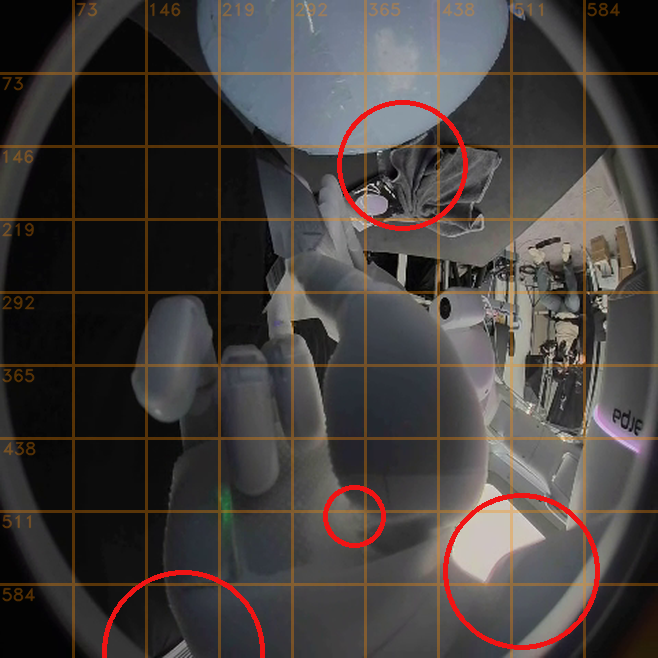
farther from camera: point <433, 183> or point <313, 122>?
Point <433, 183>.
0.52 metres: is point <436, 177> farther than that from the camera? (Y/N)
N.
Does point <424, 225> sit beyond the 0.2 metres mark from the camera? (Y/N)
Y.
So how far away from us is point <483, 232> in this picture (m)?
~0.371 metres.
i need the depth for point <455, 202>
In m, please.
~0.303 metres.
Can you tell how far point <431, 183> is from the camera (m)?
~0.281 metres.
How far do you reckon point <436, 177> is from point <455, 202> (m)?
~0.084 metres.
